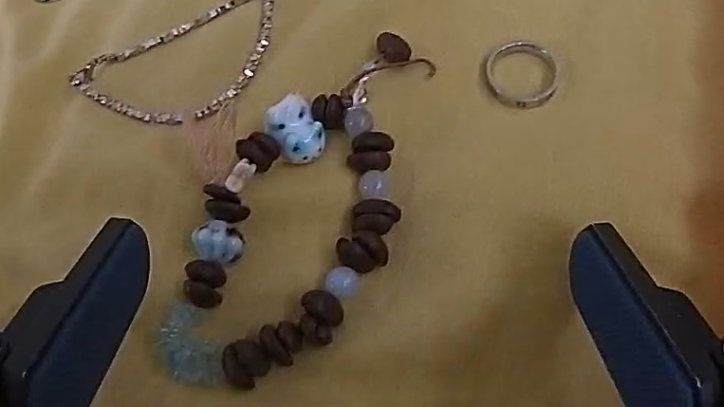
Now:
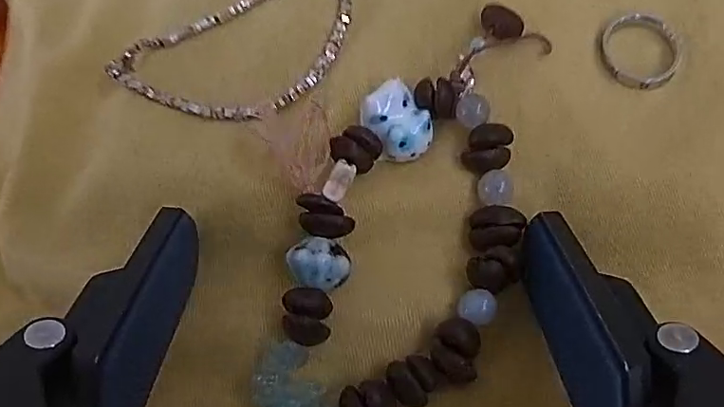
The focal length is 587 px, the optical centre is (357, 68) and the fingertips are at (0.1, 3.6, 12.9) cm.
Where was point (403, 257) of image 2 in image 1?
[292, 241]
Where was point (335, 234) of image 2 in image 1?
[233, 219]
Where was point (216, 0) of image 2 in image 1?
[163, 23]
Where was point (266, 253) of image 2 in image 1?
[178, 231]
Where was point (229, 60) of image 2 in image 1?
[167, 74]
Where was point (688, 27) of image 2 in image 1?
[572, 53]
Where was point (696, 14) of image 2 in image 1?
[582, 42]
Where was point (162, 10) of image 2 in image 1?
[119, 30]
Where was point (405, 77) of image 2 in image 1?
[305, 92]
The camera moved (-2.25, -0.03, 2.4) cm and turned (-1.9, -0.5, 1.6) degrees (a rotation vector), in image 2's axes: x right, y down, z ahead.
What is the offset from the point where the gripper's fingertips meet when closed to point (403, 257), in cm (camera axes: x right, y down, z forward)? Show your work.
Same point in image 1: (292, 241)
Lens distortion: small
Without the rotation = (292, 241) rotated by (1.9, 0.5, -1.6) degrees = (302, 222)
Disparity in x = 302 - 403 = -101 px
Pixels from centre = 302 - 357 = -55 px
Depth = (focal length * move right - pixels from centre * move ahead) / disparity = (587 * (-2.25) - (-55) * 2.4) / (-101) = (-1320.75 - (-132)) / (-101) = -1188.75 / (-101) = 11.8 cm
Right of the camera = (x - centre x) * depth / focal length = (403 - 357) * 11.8 / 587 = 0.9 cm
Down from the camera = (y - centre y) * depth / focal length = (257 - 68) * 11.8 / 587 = 3.8 cm
From the fingertips = (right, down, depth) - fingertips = (0.9, 3.8, 11.8) - (0.1, 3.6, 12.9) = (0.8, 0.2, -1.1) cm
Between the fingers? yes
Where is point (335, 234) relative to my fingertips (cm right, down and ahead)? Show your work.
Same point in image 1: (233, 219)
Lens distortion: small
Without the rotation = (233, 219) rotated by (1.9, 0.5, -1.6) degrees = (243, 201)
Disparity in x = 243 - 335 = -92 px
Pixels from centre = 243 - 357 = -114 px
Depth = (focal length * move right - pixels from centre * move ahead) / disparity = (587 * (-2.25) - (-114) * 2.4) / (-92) = (-1320.75 - (-273.6)) / (-92) = -1047.15 / (-92) = 11.4 cm
Right of the camera = (x - centre x) * depth / focal length = (335 - 357) * 11.4 / 587 = -0.4 cm
Down from the camera = (y - centre y) * depth / focal length = (234 - 68) * 11.4 / 587 = 3.2 cm
From the fingertips = (right, down, depth) - fingertips = (-0.4, 3.2, 11.4) - (0.1, 3.6, 12.9) = (-0.5, -0.4, -1.5) cm
Between the fingers? yes
